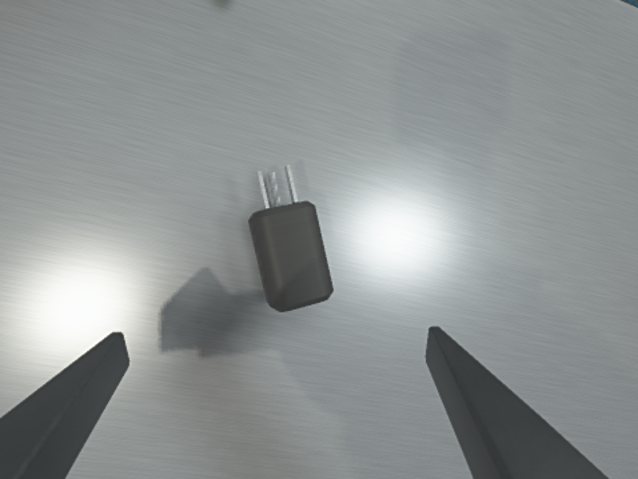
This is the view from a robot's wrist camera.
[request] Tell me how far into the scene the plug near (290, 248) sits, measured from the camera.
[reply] 163 mm
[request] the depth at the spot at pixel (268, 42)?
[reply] 186 mm
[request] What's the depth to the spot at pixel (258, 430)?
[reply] 190 mm
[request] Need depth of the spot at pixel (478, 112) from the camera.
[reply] 216 mm
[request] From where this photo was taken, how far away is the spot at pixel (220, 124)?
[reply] 182 mm
